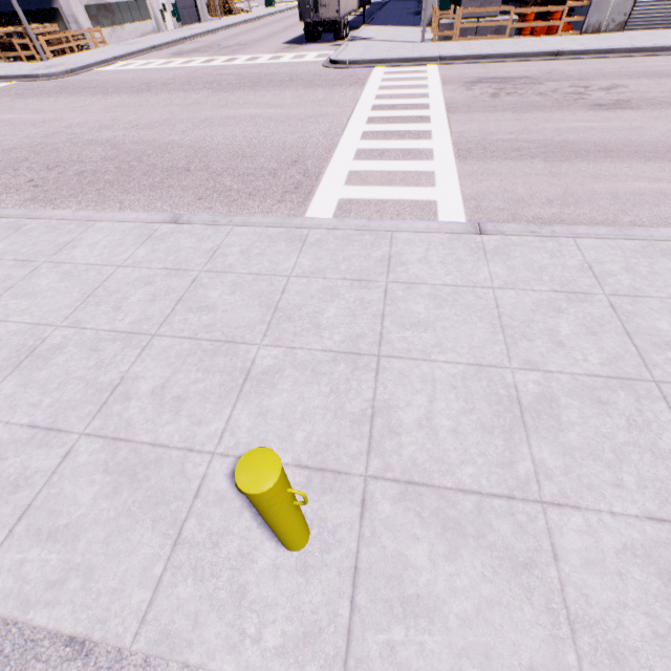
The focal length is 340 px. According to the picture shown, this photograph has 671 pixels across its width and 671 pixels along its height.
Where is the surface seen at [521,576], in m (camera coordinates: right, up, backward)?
(1.21, -1.56, -2.18)

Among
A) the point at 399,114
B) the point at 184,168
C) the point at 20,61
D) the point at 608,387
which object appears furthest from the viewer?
the point at 20,61

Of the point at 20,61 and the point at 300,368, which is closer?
the point at 300,368

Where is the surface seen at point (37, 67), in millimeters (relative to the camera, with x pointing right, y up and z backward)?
(-18406, 16530, -20703)

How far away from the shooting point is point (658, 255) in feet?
14.4

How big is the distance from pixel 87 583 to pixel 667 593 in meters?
3.75

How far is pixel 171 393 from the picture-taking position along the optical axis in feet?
10.9

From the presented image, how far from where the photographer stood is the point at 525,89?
1152 cm

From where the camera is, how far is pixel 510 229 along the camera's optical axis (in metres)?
4.98

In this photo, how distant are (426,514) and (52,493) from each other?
2.96 meters

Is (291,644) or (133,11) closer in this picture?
(291,644)

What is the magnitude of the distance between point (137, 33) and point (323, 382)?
4497 centimetres

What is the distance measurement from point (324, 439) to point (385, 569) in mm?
1028

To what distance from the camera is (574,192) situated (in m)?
6.26

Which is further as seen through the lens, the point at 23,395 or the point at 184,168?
the point at 184,168

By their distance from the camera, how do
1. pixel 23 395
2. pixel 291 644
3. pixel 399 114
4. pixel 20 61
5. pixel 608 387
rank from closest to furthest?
pixel 291 644, pixel 608 387, pixel 23 395, pixel 399 114, pixel 20 61

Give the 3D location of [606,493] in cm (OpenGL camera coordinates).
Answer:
(201, -117, -248)

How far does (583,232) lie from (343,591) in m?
5.40

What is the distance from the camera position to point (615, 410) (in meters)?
2.93

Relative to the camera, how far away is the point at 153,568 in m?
2.32

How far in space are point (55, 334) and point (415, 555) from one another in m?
4.51

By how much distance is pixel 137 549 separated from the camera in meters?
2.40

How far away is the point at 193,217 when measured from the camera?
582 centimetres
